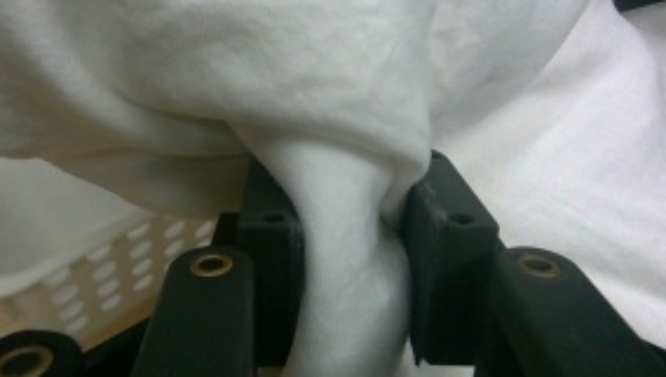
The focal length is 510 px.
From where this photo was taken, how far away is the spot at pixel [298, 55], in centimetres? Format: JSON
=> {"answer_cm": 7.3}
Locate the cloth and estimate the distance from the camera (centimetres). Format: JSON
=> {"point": [345, 228], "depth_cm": 8.1}
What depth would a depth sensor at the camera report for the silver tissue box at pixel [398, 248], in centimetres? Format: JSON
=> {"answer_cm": null}
